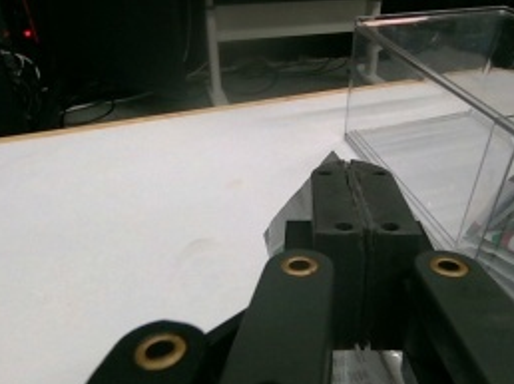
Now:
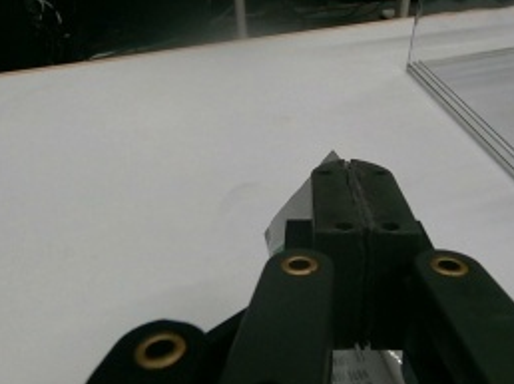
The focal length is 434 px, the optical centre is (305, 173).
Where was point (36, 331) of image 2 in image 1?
[19, 367]
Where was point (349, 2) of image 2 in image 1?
[319, 58]
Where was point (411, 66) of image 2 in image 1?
[347, 134]
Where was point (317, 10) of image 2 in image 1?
[289, 65]
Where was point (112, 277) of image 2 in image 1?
[84, 321]
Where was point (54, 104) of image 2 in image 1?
[37, 171]
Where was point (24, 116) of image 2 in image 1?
[10, 182]
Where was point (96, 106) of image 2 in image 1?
[74, 172]
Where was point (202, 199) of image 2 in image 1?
[162, 254]
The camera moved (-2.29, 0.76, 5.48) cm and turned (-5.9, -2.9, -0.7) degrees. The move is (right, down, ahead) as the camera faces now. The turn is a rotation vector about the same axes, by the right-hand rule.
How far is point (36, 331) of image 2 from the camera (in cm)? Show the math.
Match in image 1: (19, 367)
Lens distortion: small
With the camera's turn undone = (19, 367) rotated by (5.9, 2.9, 0.7) degrees = (58, 308)
Parallax in y = 308 - 331 = -23 px
Pixels from centre = 308 - 173 = 135 px
Depth = (focal length · move down - pixels from centre · move ahead) / parallax = (434 · 0.76 - 135 · 5.48) / (-23) = (329.84 - 739.8) / (-23) = -409.96 / (-23) = 17.8 cm
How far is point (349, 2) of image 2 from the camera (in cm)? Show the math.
Match in image 1: (319, 58)
Lens distortion: small
With the camera's turn undone = (319, 58) rotated by (5.9, 2.9, 0.7) degrees = (344, 9)
Parallax in y = 9 - 2 = 7 px, too small to triangulate
Depth by eye ≈ 203.9 cm
